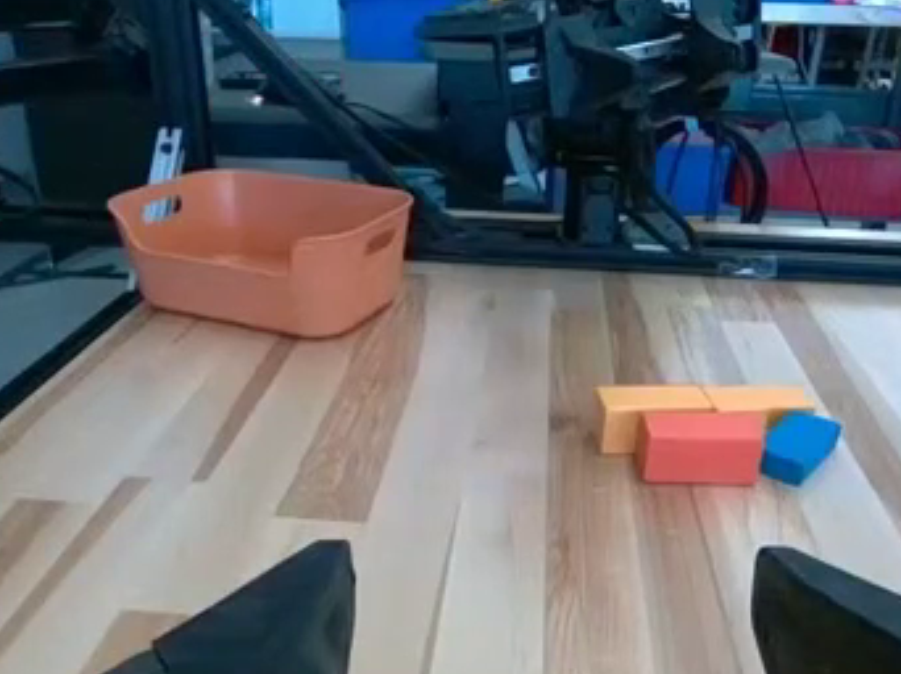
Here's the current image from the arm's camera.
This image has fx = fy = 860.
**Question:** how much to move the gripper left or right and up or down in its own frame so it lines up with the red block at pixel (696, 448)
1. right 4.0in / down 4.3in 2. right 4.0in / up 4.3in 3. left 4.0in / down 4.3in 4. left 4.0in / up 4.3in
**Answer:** 1

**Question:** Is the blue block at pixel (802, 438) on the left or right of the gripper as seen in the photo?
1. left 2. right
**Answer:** 2

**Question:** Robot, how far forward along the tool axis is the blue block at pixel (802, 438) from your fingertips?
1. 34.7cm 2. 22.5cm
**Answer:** 1

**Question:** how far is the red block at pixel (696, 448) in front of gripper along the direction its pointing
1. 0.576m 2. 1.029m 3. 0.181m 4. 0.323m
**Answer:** 4

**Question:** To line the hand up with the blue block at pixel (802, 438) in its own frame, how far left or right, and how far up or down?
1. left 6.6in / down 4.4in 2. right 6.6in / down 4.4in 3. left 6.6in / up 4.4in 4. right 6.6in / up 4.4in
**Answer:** 2

